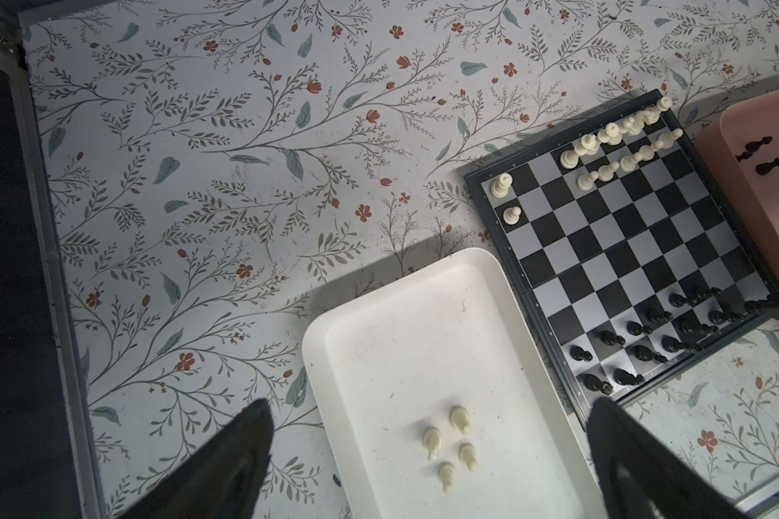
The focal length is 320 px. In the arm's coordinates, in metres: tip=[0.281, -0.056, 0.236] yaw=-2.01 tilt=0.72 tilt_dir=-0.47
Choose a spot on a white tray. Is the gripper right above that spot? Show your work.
White tray: pixel (427, 346)
Where the gripper would land: (421, 351)
Error right in the image ≈ 0.005 m
Error up in the image ≈ 0.005 m
Image right, in the arm's axes = (cos(yaw), sin(yaw)) = (cos(-2.01), sin(-2.01)) = (-0.425, -0.905)
Image up, in the arm's axes = (-sin(yaw), cos(yaw)) = (0.905, -0.425)
Move = error right · image right + error up · image up = 0.005 · (-0.425, -0.905) + 0.005 · (0.905, -0.425) = (0.002, -0.007) m
Target = tip + move = (0.281, -0.056) + (0.002, -0.007) = (0.283, -0.063) m
Length of the move = √(0.002² + (-0.007)²) = 0.007 m
Lined up (within 0.02 m)? 0.007 < 0.02, so yes
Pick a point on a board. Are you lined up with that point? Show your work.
Board: pixel (641, 239)
Where the gripper would land: (421, 351)
Error right in the image ≈ 0.223 m
Error up in the image ≈ 0.100 m
Image right, in the arm's axes = (cos(yaw), sin(yaw)) = (cos(-2.01), sin(-2.01)) = (-0.425, -0.905)
Image up, in the arm's axes = (-sin(yaw), cos(yaw)) = (0.905, -0.425)
Move = error right · image right + error up · image up = 0.223 · (-0.425, -0.905) + 0.100 · (0.905, -0.425) = (-0.004, -0.244) m
Target = tip + move = (0.281, -0.056) + (-0.004, -0.244) = (0.277, -0.300) m
Length of the move = √((-0.004)² + (-0.244)²) = 0.244 m
Lined up (within 0.02 m)? 0.244 ≥ 0.02, so no
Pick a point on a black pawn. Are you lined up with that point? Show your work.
Black pawn: pixel (580, 354)
Where the gripper would land: (421, 351)
Error right in the image ≈ 0.144 m
Error up in the image ≈ -0.002 m
Image right, in the arm's axes = (cos(yaw), sin(yaw)) = (cos(-2.01), sin(-2.01)) = (-0.425, -0.905)
Image up, in the arm's axes = (-sin(yaw), cos(yaw)) = (0.905, -0.425)
Move = error right · image right + error up · image up = 0.144 · (-0.425, -0.905) + (-0.002) · (0.905, -0.425) = (-0.063, -0.129) m
Target = tip + move = (0.281, -0.056) + (-0.063, -0.129) = (0.218, -0.185) m
Length of the move = √((-0.063)² + (-0.129)²) = 0.144 m
Lined up (within 0.02 m)? 0.144 ≥ 0.02, so no
